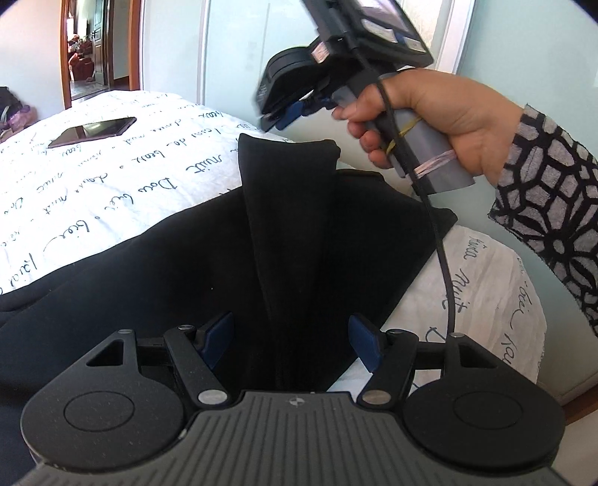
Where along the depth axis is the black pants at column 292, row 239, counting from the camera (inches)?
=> 8.0 in
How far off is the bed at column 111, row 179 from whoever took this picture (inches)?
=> 9.5 in
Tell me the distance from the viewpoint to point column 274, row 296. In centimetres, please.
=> 16.9 cm
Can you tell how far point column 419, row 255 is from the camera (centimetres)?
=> 21.1 cm
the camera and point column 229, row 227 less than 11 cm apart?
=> no
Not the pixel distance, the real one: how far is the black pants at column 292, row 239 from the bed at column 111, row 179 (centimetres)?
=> 20.6 cm
